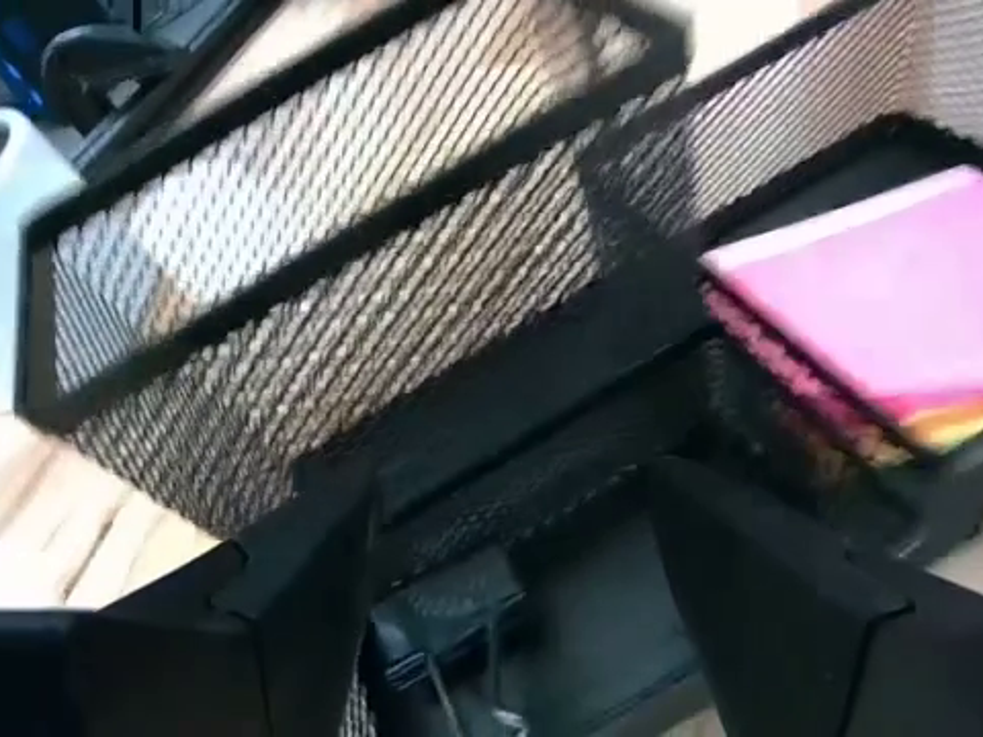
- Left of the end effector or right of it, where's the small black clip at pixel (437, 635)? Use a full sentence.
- Measured against the claw, the small black clip at pixel (437, 635) lies left.
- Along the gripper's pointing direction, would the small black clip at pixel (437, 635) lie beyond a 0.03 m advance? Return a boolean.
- False
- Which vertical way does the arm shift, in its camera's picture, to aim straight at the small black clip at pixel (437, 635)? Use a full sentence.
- In image space, the end effector points at the small black clip at pixel (437, 635) after moving down.
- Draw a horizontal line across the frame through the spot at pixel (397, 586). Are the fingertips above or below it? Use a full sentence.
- The fingertips appear above the spot at pixel (397, 586) in the frame.
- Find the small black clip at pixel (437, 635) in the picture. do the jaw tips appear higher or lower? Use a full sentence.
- The jaw tips are higher in the picture.
